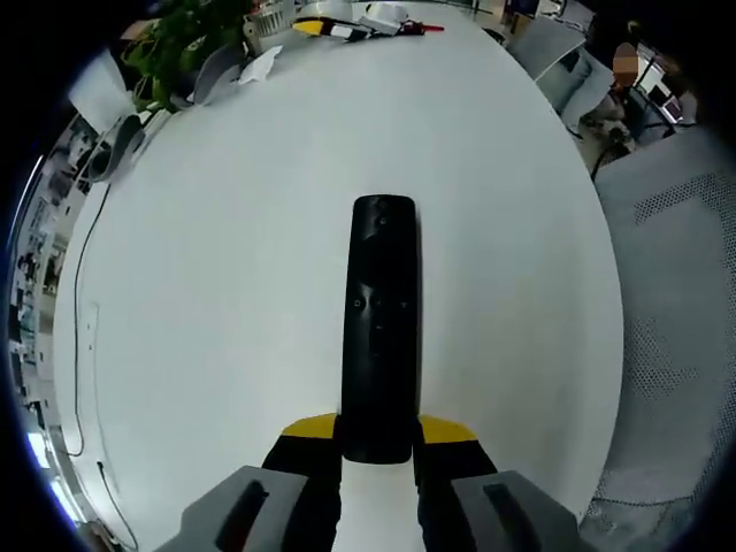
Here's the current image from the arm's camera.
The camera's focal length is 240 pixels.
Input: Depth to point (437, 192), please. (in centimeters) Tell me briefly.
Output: The depth of point (437, 192) is 15.4 cm.
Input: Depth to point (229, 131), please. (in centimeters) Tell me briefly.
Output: The depth of point (229, 131) is 18.9 cm.
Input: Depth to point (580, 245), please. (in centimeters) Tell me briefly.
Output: The depth of point (580, 245) is 14.0 cm.
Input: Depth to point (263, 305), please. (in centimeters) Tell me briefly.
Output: The depth of point (263, 305) is 14.1 cm.
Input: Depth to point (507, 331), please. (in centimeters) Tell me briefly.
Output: The depth of point (507, 331) is 13.0 cm.
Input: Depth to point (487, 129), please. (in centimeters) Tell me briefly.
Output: The depth of point (487, 129) is 17.1 cm.
